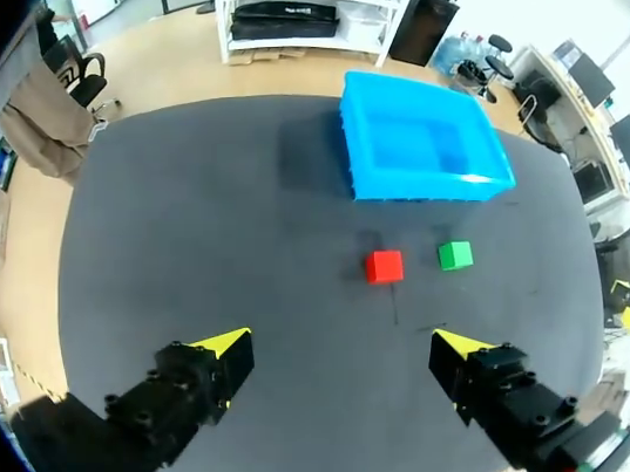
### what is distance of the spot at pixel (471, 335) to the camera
25.1 cm

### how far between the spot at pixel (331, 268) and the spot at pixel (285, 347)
9.7 cm

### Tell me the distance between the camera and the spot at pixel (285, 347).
23.4 cm

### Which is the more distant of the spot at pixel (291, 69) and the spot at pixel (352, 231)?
the spot at pixel (291, 69)

